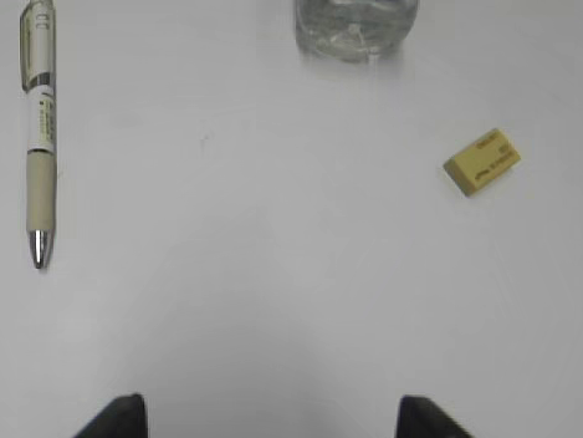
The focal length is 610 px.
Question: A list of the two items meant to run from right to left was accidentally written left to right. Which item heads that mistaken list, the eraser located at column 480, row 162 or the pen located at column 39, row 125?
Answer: The pen.

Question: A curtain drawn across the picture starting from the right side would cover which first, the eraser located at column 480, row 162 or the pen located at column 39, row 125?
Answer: The eraser.

